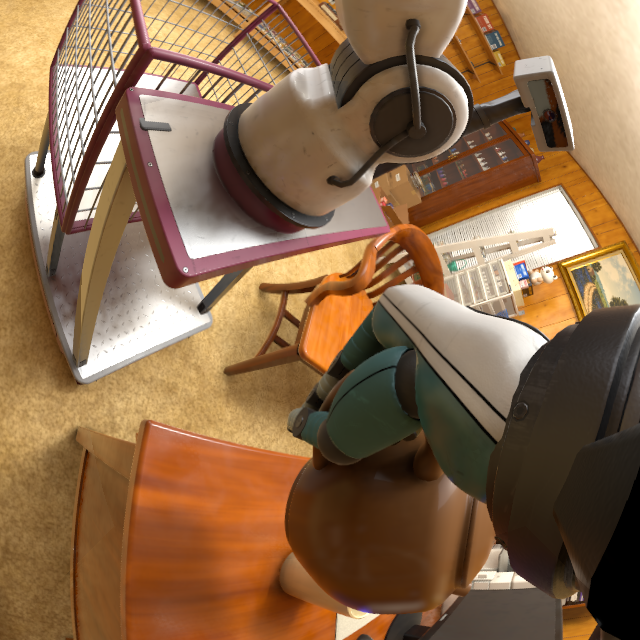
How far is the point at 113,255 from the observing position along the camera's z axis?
1.170 feet

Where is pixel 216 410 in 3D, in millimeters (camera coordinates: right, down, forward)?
(-407, 356, 1117)

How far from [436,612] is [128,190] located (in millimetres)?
1226

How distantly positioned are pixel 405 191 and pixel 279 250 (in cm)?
288.0

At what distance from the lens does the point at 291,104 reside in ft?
0.691

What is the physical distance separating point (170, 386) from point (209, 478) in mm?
833

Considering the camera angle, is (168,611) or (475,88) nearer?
(168,611)

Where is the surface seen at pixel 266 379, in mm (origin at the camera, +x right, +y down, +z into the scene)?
(-246, 273, 1368)

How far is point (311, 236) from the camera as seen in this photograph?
14.77 inches

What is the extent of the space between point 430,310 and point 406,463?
0.305ft

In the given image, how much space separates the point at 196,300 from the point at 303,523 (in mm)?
983

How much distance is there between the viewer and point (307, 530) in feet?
0.468

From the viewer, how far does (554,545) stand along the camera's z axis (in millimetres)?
27

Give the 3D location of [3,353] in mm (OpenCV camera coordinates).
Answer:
(-930, 98, 544)

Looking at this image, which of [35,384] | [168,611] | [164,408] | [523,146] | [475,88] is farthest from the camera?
[475,88]

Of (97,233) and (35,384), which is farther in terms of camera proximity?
(35,384)

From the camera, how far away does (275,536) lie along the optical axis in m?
0.314

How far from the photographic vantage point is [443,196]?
2988 millimetres

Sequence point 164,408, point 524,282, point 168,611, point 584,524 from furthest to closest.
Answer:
point 524,282
point 164,408
point 168,611
point 584,524

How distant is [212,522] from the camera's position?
262 millimetres

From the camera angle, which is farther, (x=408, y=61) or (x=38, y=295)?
(x=38, y=295)

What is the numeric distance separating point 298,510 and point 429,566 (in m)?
0.084

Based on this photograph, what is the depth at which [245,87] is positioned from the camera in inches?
73.62
